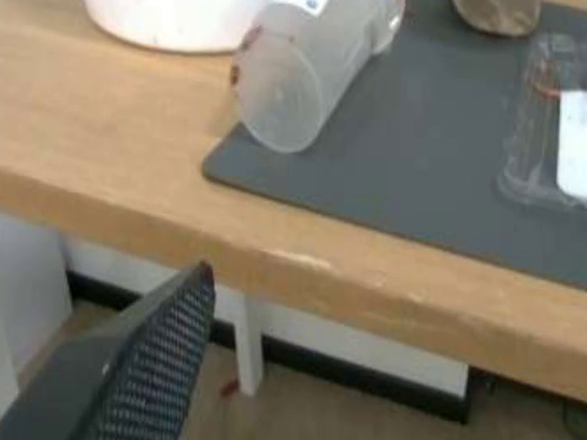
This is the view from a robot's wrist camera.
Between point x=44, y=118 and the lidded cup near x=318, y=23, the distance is 0.18 metres.
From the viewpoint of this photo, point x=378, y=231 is 0.29 metres away.
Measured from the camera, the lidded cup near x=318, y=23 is 0.33 metres away.
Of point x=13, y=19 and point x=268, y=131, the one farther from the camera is point x=13, y=19.
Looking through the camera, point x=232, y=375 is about 1.27 metres away.
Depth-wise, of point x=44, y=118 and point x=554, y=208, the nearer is point x=554, y=208.
